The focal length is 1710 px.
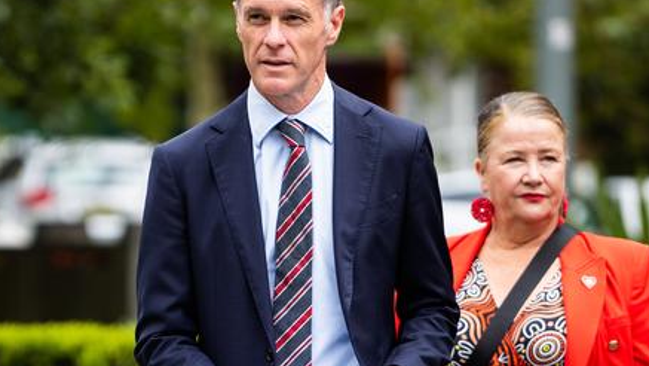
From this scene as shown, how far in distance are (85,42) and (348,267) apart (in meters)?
10.4

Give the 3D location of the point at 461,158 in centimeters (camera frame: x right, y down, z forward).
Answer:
(300, -54, 3743)

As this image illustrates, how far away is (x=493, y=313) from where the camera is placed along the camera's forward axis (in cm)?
426

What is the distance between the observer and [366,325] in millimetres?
3550

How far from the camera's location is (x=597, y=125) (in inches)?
826

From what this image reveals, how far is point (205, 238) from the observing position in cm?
357

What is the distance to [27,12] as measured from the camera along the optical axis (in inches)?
510

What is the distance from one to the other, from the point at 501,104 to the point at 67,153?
17.3m

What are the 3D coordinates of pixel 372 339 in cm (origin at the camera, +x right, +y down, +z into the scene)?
(10, 33, 356)

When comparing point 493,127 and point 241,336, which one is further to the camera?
point 493,127

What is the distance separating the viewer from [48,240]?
12249 millimetres

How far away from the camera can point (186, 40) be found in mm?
23277

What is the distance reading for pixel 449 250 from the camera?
4.14 m

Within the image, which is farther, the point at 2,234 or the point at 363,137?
the point at 2,234

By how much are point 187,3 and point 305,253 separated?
14425 mm

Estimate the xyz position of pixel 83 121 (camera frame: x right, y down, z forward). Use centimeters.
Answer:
(-263, -67, 1865)

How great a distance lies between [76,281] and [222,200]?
29.2ft

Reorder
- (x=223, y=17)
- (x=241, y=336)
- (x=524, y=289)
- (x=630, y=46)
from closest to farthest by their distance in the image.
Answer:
(x=241, y=336) < (x=524, y=289) < (x=630, y=46) < (x=223, y=17)

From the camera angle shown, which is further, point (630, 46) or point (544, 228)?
point (630, 46)

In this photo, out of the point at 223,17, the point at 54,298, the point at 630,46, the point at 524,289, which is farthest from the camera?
the point at 223,17

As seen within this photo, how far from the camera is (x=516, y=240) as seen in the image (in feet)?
14.6

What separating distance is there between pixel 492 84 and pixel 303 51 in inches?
1626

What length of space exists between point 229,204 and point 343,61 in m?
36.5
